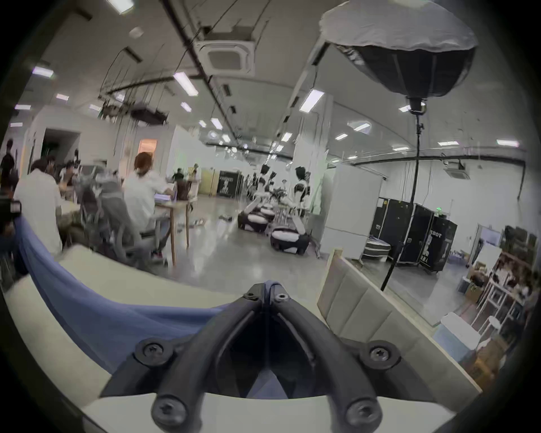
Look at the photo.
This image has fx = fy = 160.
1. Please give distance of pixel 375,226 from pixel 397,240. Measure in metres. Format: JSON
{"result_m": 0.92}
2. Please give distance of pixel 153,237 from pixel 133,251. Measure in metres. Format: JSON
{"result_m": 0.24}
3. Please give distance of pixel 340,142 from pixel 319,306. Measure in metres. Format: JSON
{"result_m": 7.18}
